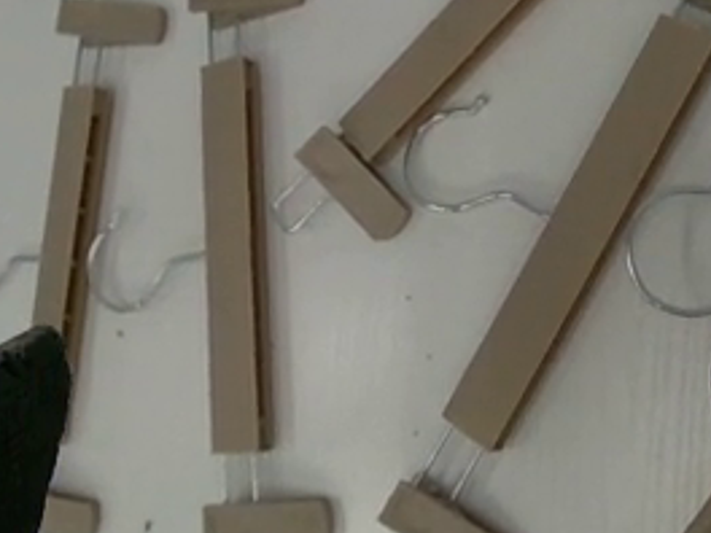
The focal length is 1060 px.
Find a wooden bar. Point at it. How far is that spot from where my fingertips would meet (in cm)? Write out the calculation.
Where the fingertips would meet: at (385, 344), depth ≈ 14.9 cm
Wooden bar: at (623, 152), depth ≈ 41.7 cm
Ahead = object depth - fingertip depth = 41.7 - 14.9 = 26.8 cm
Right of the fingertips ≈ 8.7 cm
Down from the fingertips ≈ -3.9 cm
Distance = √(ahead² + right² + down²) = √(26.8² + 8.7² + (-3.9)²) = 28.4 cm
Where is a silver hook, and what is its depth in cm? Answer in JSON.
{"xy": [20, 259], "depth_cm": 57.7}
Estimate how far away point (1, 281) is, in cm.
58.0
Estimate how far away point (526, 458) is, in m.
0.431
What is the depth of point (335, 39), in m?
0.503
